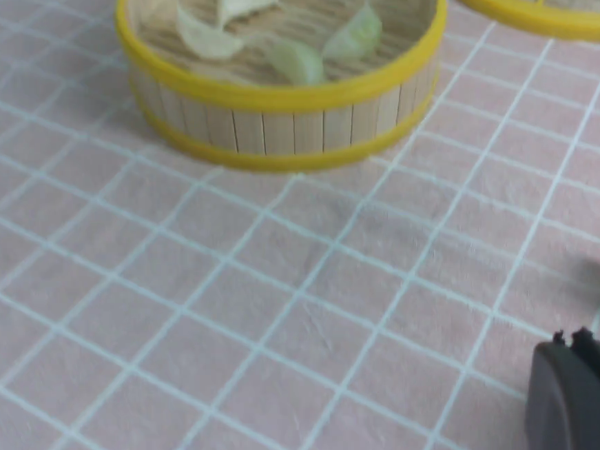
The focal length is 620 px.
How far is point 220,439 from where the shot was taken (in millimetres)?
288

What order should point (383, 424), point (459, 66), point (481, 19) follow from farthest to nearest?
point (481, 19) → point (459, 66) → point (383, 424)

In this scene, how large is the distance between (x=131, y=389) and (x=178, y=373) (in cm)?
2.3

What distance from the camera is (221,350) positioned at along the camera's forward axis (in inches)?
12.62

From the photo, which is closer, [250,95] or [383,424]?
[383,424]

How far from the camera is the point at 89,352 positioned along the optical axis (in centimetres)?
32.2

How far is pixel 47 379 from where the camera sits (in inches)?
12.27

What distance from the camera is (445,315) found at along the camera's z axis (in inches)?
13.07

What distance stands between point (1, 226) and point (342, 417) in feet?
0.770

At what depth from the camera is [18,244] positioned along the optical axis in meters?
0.372

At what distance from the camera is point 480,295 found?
341 mm

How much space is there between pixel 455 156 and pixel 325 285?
140 mm

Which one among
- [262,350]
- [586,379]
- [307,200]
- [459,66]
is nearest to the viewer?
[586,379]

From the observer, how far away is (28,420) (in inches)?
11.69

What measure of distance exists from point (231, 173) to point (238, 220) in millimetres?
42

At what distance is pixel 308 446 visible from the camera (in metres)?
0.284

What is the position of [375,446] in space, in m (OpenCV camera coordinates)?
(0.035, 0.101, 0.284)

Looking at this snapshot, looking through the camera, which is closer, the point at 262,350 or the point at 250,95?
the point at 262,350

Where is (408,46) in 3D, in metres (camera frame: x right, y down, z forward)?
(0.078, -0.129, 0.452)

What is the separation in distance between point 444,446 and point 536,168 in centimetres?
20.8

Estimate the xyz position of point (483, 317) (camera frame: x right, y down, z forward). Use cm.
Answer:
(9.9, 4.9, 33.1)

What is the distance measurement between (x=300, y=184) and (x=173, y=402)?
162 mm

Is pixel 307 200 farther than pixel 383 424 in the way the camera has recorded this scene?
Yes
